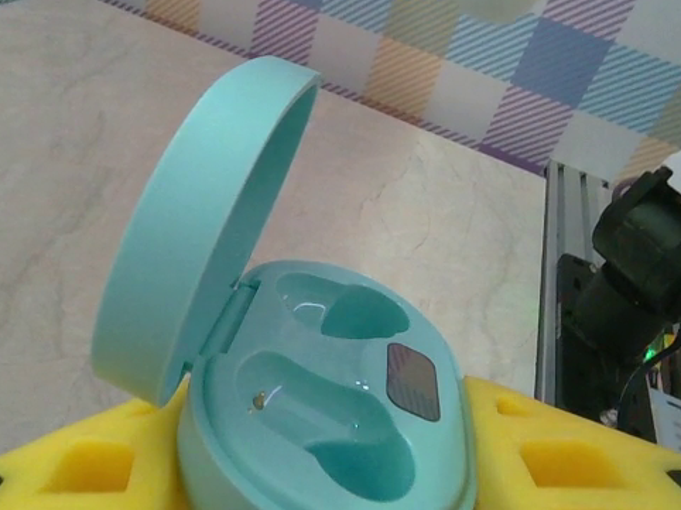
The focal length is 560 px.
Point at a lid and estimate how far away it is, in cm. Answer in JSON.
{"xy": [214, 187], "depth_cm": 5.9}
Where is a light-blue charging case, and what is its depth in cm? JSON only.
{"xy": [327, 430], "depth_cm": 7.3}
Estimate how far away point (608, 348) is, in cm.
43.3
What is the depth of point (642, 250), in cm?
37.6
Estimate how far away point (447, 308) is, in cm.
45.4
